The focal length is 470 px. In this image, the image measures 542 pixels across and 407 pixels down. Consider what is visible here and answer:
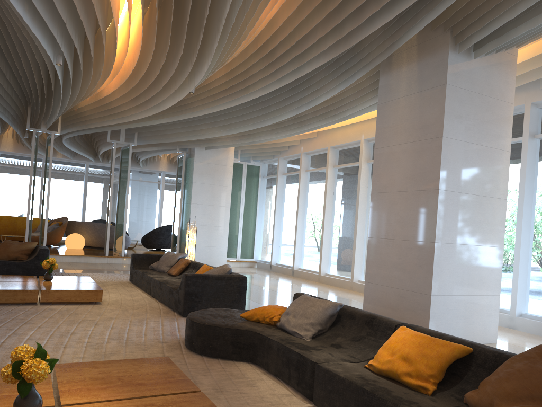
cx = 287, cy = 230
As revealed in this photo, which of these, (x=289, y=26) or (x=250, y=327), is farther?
(x=289, y=26)

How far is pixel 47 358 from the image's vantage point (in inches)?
96.9

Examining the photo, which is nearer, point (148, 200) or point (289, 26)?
point (289, 26)

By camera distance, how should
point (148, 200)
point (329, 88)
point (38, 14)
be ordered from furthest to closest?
point (148, 200) > point (329, 88) > point (38, 14)

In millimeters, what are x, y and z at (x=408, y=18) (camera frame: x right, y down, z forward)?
(1333, -2330, 5169)

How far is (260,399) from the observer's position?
11.3ft

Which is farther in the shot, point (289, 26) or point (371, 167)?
point (371, 167)

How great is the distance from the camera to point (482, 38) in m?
5.50

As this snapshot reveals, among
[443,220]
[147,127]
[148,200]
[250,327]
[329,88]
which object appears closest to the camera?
[250,327]

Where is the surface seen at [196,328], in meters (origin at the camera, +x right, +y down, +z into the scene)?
(-0.87, 0.94, 4.51)

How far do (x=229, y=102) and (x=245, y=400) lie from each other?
6.58 m

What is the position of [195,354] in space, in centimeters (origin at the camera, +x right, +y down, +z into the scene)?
(-88, 119, 449)

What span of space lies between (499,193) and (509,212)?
1.86 metres

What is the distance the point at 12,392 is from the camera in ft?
8.74

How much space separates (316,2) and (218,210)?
9535 mm

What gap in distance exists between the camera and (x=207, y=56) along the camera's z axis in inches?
268

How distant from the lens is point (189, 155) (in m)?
14.4

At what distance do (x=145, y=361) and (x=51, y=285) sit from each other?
4056mm

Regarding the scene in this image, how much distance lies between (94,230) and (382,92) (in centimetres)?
1181

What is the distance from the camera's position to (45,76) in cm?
893

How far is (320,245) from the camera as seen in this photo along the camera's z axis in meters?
12.5

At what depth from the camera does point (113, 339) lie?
483 cm

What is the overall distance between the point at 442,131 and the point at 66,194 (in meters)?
17.5
